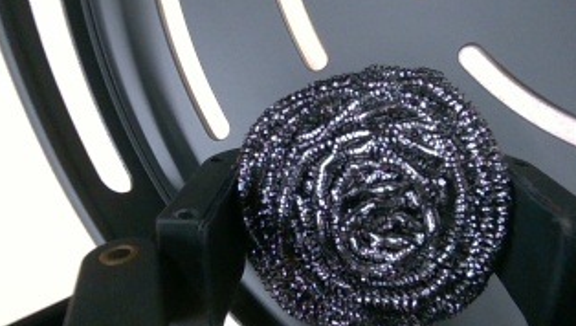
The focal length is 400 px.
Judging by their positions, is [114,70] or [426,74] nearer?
[426,74]

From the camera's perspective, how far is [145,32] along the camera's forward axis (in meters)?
0.143

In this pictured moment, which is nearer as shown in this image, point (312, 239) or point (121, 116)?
point (312, 239)

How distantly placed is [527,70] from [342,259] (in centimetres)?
9.6

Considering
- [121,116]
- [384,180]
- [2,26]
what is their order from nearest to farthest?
[384,180] → [2,26] → [121,116]

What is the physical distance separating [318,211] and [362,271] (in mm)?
12

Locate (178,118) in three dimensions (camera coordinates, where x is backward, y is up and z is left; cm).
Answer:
(-14.3, 1.6, 3.8)

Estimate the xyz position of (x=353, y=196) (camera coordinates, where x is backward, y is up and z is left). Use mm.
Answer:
(-63, -5, -10)

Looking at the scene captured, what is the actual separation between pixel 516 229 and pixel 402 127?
34 mm

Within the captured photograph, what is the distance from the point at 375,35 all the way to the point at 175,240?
3.71 inches

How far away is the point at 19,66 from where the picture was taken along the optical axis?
11.2cm

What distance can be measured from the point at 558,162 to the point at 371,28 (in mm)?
74

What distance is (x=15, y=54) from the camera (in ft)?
0.372

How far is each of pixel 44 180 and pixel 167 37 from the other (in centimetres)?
7.2

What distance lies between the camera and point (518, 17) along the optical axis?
0.118 meters

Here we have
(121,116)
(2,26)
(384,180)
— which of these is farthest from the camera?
(121,116)

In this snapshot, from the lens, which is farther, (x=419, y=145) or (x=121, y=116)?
(x=121, y=116)

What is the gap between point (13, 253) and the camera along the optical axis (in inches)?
6.44

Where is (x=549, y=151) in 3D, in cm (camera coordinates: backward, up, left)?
(-11.9, 0.4, -8.3)

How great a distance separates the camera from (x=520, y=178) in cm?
7.6

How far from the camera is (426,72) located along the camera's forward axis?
65 mm

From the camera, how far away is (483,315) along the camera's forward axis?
126 millimetres

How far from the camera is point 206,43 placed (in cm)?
14.0
